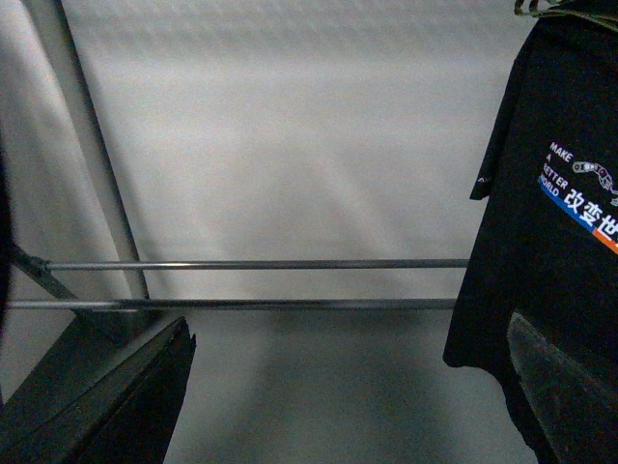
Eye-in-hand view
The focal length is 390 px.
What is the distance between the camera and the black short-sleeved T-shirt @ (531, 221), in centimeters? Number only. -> 66.2
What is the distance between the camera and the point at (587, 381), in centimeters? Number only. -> 7.4
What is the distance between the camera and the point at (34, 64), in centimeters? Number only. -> 108.1
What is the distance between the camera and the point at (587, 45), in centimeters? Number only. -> 50.8
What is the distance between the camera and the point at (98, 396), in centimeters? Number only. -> 7.3
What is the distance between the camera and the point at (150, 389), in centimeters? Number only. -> 7.8
